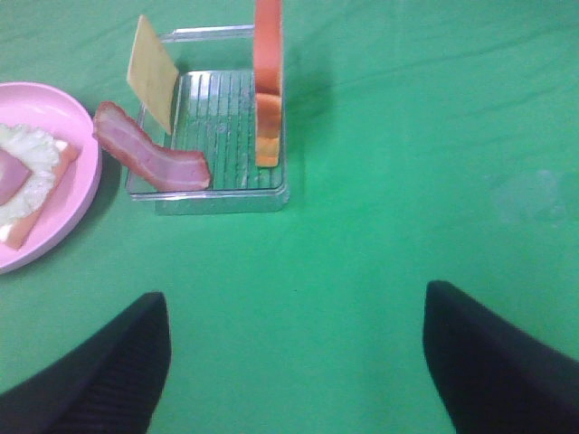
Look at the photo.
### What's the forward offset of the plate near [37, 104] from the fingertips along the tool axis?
Still 37.2 cm.

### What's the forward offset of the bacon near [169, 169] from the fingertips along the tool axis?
Still 29.0 cm.

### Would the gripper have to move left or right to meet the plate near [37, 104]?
Looks like left.

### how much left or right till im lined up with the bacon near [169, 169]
10.2 cm left.

